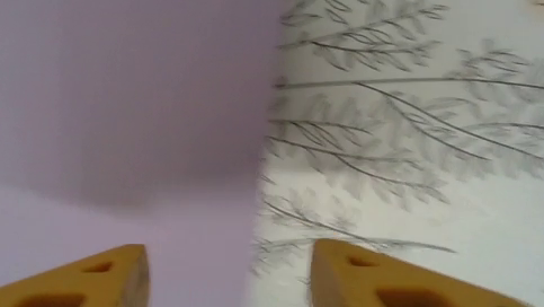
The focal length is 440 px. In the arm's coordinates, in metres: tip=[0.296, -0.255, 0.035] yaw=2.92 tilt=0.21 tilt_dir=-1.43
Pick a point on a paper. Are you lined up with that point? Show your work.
Paper: pixel (91, 32)
Going straight down, the gripper lands at: (236, 204)
Error right in the image ~ -0.035 m
Error up in the image ~ 0.046 m
Image right, in the arm's axes = (cos(yaw), sin(yaw)) = (cos(2.92), sin(2.92)) = (-0.976, 0.220)
Image up, in the arm's axes = (-sin(yaw), cos(yaw)) = (-0.220, -0.976)
Move = error right * image right + error up * image up = -0.035 * (-0.976, 0.220) + 0.046 * (-0.220, -0.976) = (0.024, -0.053) m
Goal = tip + move = (0.296, -0.255) + (0.024, -0.053) = (0.320, -0.308) m
Length of the move = sqrt(0.024**2 + (-0.053)**2) = 0.058 m
Lined up (within 0.02 m)? 0.058 >= 0.02, so no
